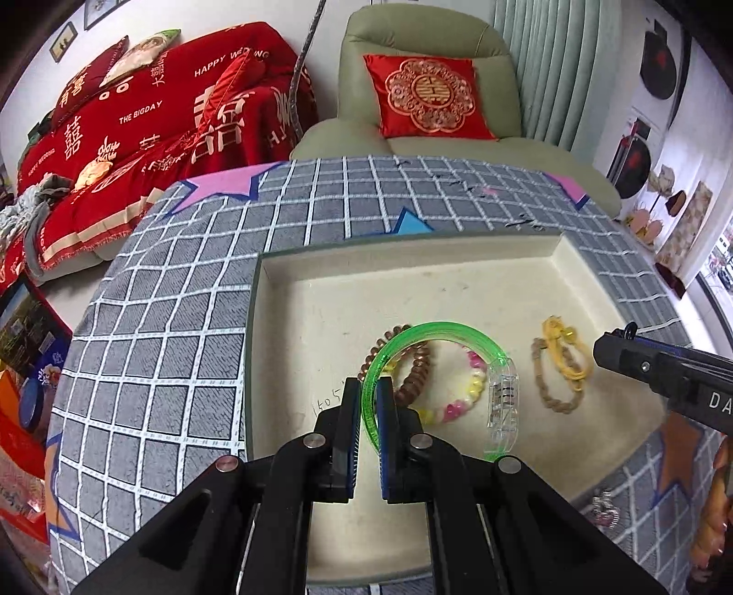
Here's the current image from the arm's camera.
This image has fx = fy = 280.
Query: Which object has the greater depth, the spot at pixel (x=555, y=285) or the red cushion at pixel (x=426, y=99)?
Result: red cushion at pixel (x=426, y=99)
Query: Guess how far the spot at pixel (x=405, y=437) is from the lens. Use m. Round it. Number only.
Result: 0.08
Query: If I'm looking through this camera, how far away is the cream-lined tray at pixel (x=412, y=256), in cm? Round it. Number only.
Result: 22
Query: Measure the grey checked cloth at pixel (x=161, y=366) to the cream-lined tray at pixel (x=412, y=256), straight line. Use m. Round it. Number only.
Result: 0.22
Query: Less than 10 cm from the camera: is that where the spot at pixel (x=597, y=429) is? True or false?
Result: False
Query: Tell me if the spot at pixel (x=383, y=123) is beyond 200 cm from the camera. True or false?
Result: False
